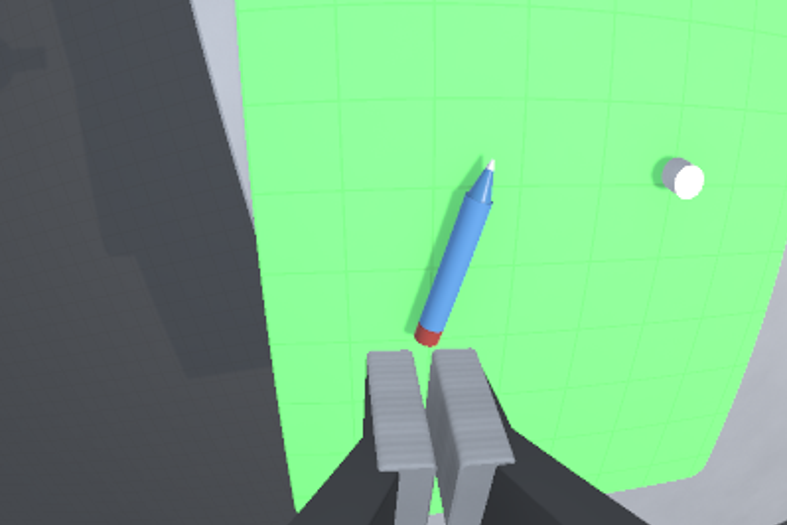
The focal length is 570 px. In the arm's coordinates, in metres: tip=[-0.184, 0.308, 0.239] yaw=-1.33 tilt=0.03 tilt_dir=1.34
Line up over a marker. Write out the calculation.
Marker: pixel (456, 259)
Where the gripper would land: (380, 161)
Gap right in the image ~ 0.038 m
Gap up in the image ~ -0.045 m
Image right, in the arm's axes = (cos(yaw), sin(yaw)) = (cos(-1.33), sin(-1.33)) = (0.238, -0.971)
Image up, in the arm's axes = (-sin(yaw), cos(yaw)) = (0.971, 0.238)
Move = gap right * image right + gap up * image up = 0.038 * (0.238, -0.971) + (-0.045) * (0.971, 0.238) = (-0.035, -0.048) m
New position = tip + move = (-0.184, 0.308) + (-0.035, -0.048) = (-0.219, 0.260) m
Distance to move = sqrt((-0.035)**2 + (-0.048)**2) = 0.059 m
Lined up before moving (within 0.02 m)? 0.059 >= 0.02, so no
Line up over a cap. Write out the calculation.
Cap: pixel (683, 178)
Where the gripper would land: (380, 161)
Gap right in the image ~ 0.155 m
Gap up in the image ~ 0.001 m
Image right, in the arm's axes = (cos(yaw), sin(yaw)) = (cos(-1.33), sin(-1.33)) = (0.238, -0.971)
Image up, in the arm's axes = (-sin(yaw), cos(yaw)) = (0.971, 0.238)
Move = gap right * image right + gap up * image up = 0.155 * (0.238, -0.971) + 0.001 * (0.971, 0.238) = (0.038, -0.150) m
New position = tip + move = (-0.184, 0.308) + (0.038, -0.150) = (-0.146, 0.158) m
Distance to move = sqrt(0.038**2 + (-0.150)**2) = 0.155 m
Lined up before moving (within 0.02 m)? 0.155 >= 0.02, so no
